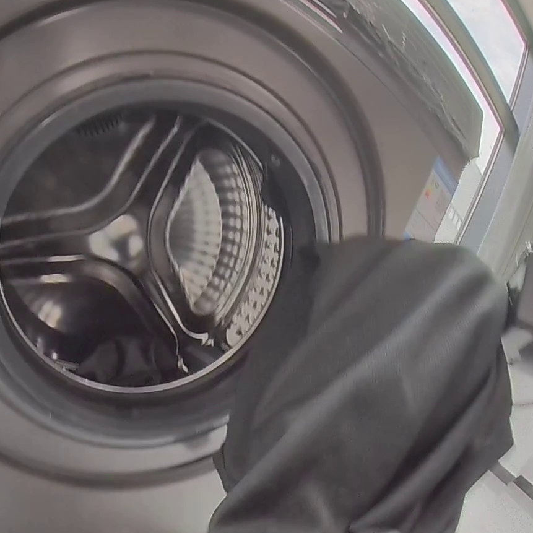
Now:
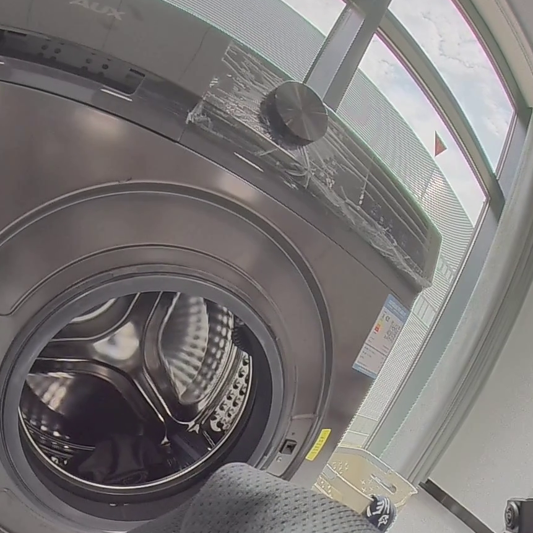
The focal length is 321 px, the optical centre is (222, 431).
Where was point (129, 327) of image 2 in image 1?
[131, 222]
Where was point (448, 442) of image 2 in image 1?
hidden
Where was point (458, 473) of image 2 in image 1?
hidden
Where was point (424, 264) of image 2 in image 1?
[471, 132]
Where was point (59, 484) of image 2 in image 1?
[52, 382]
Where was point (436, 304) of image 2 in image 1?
[453, 233]
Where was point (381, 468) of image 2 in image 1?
hidden
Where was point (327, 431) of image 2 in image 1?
hidden
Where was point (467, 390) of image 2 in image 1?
hidden
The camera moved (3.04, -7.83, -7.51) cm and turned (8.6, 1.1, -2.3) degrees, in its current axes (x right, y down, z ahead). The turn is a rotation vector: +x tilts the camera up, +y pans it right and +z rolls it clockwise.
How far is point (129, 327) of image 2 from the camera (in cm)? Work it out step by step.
Match in image 1: (131, 222)
Lens distortion: too large to triangulate
Estimated depth ≈ 52.9 cm
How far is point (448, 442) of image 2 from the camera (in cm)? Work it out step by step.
Match in image 1: hidden, so can't triangulate
Estimated depth ≈ 206.0 cm
